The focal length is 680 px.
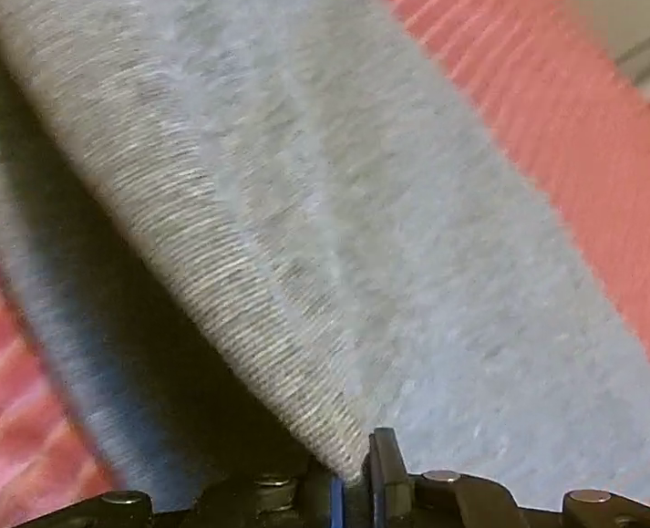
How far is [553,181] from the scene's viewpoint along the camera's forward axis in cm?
42.9

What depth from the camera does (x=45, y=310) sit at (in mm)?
168

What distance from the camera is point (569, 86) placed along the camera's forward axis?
516 mm

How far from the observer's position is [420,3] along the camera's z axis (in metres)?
0.404

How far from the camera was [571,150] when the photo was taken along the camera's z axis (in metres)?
0.466

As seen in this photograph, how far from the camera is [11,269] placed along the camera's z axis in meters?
0.166

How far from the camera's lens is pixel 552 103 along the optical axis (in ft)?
1.574

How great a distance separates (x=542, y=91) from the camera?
1.558 feet
